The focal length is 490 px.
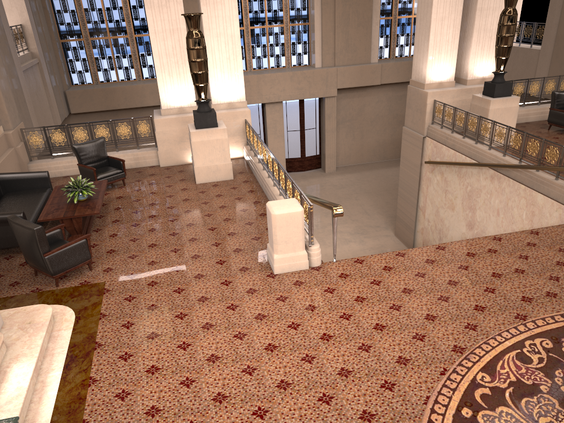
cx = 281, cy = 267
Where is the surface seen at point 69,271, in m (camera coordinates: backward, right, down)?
(-6.01, -2.63, 0.06)

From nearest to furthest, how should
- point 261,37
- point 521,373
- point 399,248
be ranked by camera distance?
point 521,373, point 399,248, point 261,37

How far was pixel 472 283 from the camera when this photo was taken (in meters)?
5.58

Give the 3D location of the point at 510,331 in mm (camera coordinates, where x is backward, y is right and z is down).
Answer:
(-4799, 2263, 639)

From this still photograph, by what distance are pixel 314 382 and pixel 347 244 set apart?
906 centimetres

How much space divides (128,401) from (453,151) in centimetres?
841

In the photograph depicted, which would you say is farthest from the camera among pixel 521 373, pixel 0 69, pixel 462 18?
pixel 462 18

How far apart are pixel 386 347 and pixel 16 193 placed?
6455mm

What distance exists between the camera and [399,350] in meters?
4.62

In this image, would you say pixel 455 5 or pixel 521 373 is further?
pixel 455 5

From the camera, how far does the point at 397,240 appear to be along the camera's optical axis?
1311cm

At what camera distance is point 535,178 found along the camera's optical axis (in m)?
7.90

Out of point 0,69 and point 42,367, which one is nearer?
point 42,367

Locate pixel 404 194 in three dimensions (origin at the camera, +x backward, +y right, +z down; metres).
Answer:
(-12.41, 3.13, -1.85)

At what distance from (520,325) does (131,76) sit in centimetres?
1503

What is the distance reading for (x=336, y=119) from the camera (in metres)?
18.0

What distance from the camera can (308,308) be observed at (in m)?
5.31

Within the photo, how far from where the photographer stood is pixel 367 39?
16.6 metres

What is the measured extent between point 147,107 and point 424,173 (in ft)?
32.1

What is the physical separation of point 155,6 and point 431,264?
6979 millimetres

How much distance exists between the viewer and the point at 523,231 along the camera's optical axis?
21.9 feet

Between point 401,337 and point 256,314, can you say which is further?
point 256,314

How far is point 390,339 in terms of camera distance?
478cm
